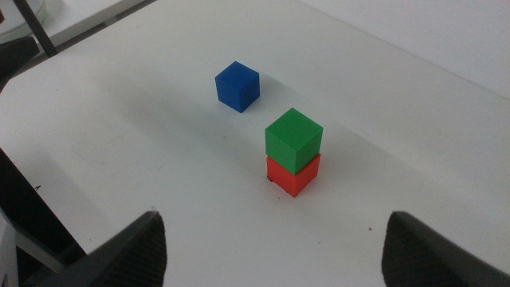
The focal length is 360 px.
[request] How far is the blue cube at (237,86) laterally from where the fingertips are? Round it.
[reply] 0.03 m left
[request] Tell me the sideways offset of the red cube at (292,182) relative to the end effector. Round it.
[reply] 0.04 m right
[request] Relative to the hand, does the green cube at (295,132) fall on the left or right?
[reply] right
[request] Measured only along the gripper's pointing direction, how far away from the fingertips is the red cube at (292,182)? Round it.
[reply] 0.32 m
